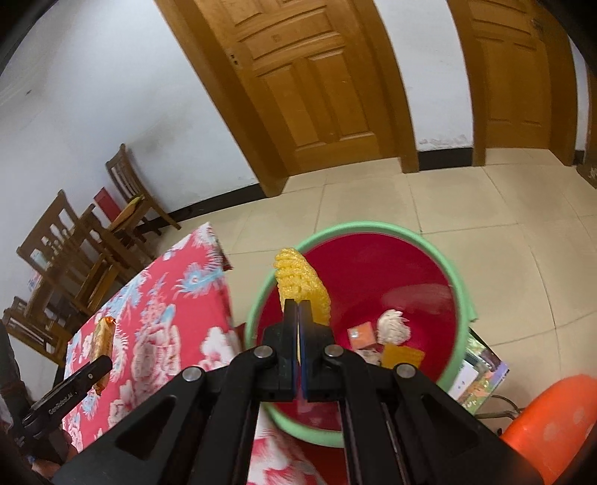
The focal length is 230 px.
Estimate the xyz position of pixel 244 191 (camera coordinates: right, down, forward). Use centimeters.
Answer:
(-36.2, -39.5, 155.6)

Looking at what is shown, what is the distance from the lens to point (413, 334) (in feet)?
1.169

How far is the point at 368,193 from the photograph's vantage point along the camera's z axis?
1169 mm

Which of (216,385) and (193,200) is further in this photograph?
(193,200)

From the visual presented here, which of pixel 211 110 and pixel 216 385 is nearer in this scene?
pixel 216 385

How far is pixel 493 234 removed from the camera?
693 millimetres

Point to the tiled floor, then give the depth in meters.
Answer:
(466,202), 0.856 meters

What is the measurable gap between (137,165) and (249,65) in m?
1.226

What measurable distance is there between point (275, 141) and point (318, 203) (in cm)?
55.2

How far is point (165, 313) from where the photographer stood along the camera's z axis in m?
0.286

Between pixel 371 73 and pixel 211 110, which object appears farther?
pixel 211 110

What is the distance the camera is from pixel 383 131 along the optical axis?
1.201 m

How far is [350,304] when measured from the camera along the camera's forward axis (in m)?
0.373

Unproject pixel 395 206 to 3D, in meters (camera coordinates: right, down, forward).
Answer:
(0.480, -0.196, 1.025)

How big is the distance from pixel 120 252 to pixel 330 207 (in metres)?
1.367

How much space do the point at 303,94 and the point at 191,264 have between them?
1246 mm

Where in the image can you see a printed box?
(481, 377)

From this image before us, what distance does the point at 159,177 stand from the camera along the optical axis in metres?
1.587

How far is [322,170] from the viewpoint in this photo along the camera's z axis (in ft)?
4.942

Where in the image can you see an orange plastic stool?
(560, 422)
